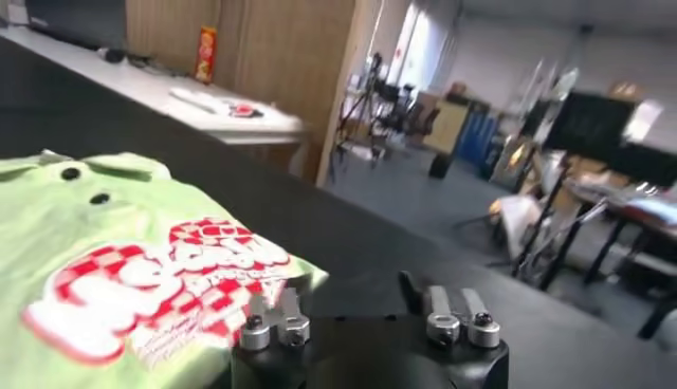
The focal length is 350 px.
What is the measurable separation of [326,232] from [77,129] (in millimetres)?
409

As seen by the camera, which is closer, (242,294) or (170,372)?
(170,372)

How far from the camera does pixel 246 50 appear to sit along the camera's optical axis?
4.757 feet

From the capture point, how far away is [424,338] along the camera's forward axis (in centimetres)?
14.8

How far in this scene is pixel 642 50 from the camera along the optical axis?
4.793 meters

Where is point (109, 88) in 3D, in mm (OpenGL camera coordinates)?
(-514, 247, -766)

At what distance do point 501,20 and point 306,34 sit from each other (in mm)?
5382

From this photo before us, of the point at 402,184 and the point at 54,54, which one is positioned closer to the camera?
the point at 54,54

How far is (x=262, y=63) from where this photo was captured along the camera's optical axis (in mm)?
1443

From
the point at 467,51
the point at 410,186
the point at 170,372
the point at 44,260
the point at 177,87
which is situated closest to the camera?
the point at 170,372

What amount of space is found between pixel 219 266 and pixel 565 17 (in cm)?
654.8

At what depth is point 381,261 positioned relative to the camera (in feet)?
1.088

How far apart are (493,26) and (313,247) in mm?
6400

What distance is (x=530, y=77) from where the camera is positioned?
212.66 inches

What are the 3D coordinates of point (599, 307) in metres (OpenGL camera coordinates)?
(1.385, -0.576, -1.843)

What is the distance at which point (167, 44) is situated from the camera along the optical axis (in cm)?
177.6

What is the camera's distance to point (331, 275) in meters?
0.296

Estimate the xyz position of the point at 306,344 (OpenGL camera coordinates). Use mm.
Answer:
(-14, -60, -145)

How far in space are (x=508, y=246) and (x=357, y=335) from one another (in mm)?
2447

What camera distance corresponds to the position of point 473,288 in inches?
12.56

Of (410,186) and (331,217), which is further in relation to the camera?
(410,186)

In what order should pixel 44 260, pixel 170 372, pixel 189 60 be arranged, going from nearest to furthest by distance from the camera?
pixel 170 372 < pixel 44 260 < pixel 189 60
